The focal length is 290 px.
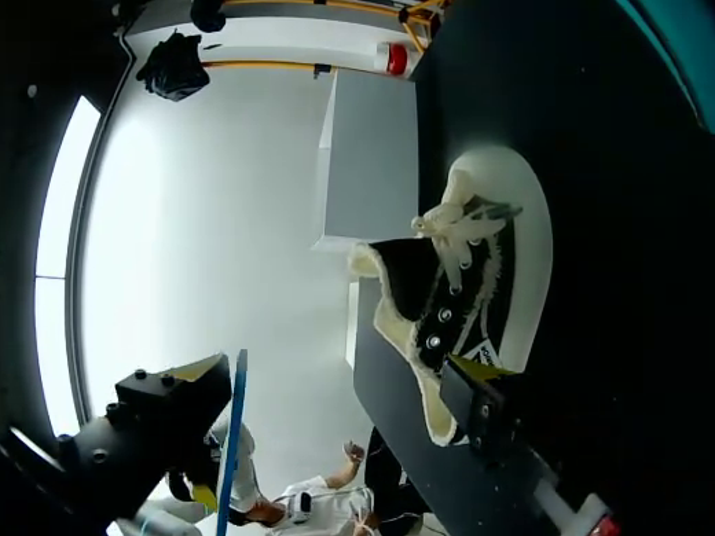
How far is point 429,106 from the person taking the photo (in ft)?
1.255

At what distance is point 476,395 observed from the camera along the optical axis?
80 millimetres

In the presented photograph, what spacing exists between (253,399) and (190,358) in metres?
0.441

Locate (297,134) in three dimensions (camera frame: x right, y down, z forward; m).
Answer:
(-0.355, -0.814, 1.600)

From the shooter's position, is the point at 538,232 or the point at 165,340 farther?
the point at 165,340

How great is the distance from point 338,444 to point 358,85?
6.168 ft

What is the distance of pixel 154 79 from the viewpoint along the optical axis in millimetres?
955

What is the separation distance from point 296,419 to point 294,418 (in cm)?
1.3

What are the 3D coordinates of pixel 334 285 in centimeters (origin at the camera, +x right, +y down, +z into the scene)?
(-12.7, 9.6, 162.1)

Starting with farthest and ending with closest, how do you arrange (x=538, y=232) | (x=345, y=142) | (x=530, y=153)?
(x=345, y=142) → (x=530, y=153) → (x=538, y=232)

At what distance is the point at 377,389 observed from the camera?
56.7 cm

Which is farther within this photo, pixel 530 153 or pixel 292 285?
pixel 292 285

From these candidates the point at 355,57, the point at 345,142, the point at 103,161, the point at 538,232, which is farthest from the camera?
the point at 355,57

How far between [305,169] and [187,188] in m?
0.723

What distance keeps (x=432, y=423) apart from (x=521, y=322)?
12.8 centimetres

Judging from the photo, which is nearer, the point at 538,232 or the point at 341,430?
the point at 538,232

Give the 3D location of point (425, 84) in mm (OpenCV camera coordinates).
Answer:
(115, -294, 390)

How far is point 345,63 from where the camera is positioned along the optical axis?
177.2 centimetres

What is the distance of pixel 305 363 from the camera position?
5.174 ft

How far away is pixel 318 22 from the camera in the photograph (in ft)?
4.745

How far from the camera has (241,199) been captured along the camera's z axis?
1.518 metres

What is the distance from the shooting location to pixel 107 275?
1.311m

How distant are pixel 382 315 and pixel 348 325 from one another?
1.422 m
